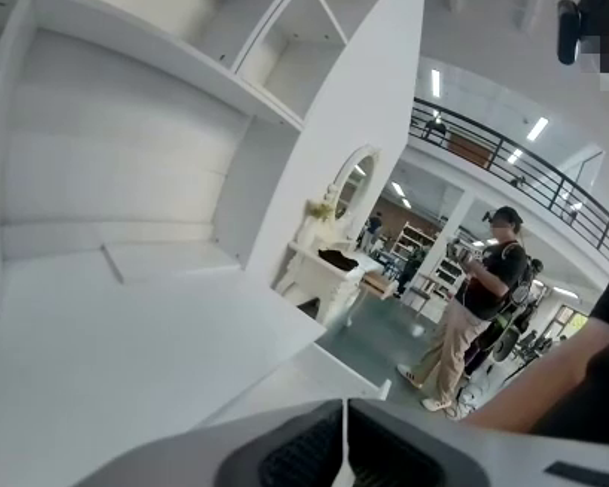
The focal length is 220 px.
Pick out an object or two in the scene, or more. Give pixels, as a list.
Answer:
- person [475,307]

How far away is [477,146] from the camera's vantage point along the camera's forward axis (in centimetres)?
329.6

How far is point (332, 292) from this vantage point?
1296mm

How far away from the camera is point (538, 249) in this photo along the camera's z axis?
10.653 feet

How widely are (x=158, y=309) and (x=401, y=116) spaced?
213.3 centimetres

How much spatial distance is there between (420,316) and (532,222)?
8.434 ft

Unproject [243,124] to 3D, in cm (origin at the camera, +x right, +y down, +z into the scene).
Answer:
(-22.3, -43.0, 79.8)

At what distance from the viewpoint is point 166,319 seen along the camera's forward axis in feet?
1.458

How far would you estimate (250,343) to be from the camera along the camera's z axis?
0.484 metres

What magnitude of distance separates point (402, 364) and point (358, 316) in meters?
0.795

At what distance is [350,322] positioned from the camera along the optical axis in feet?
7.306

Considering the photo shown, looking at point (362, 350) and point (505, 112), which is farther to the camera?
point (505, 112)

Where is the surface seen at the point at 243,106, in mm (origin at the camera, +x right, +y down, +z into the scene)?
(-195, -427, 678)

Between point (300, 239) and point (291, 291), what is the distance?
38.1cm

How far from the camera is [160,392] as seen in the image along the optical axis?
28.5 centimetres

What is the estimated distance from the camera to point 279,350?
0.494m

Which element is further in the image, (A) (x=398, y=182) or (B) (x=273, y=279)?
(A) (x=398, y=182)

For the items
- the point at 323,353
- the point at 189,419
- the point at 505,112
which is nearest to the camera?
the point at 189,419
